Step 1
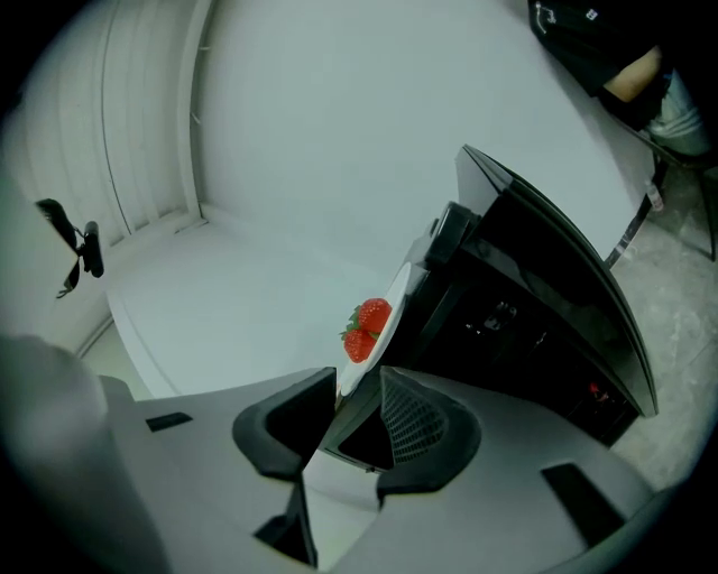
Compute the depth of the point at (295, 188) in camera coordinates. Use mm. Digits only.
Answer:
761
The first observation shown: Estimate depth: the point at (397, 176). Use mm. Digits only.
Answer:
578
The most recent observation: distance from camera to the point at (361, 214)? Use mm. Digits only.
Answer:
726
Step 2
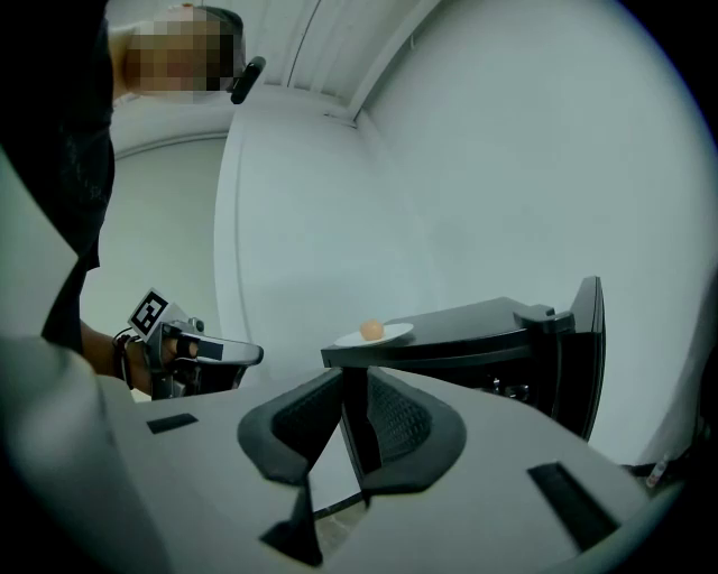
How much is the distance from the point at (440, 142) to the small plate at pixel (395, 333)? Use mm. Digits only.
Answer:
1011
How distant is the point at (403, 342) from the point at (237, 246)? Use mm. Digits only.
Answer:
754
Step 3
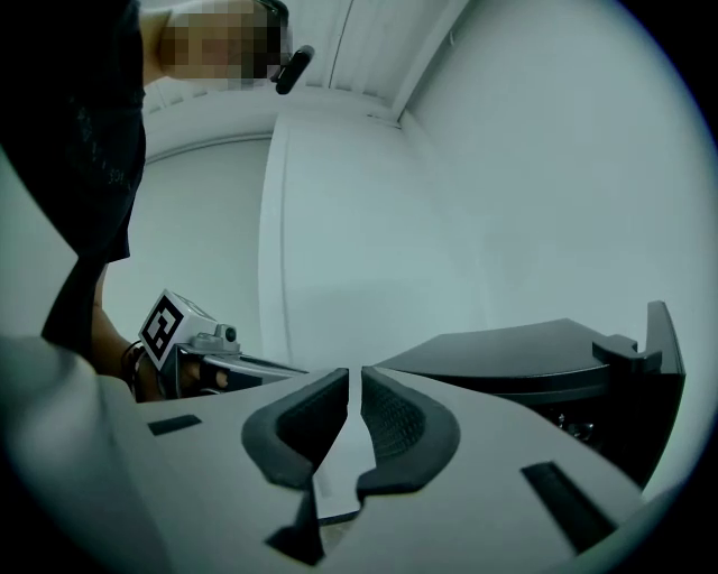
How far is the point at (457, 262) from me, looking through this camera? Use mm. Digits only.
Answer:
871
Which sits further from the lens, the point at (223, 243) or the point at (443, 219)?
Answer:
point at (443, 219)
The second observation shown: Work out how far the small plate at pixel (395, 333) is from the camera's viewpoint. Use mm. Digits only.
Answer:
285
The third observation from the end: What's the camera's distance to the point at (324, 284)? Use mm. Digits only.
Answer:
1023
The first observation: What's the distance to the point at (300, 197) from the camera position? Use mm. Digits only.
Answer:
783
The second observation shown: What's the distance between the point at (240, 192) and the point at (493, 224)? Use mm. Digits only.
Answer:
1177
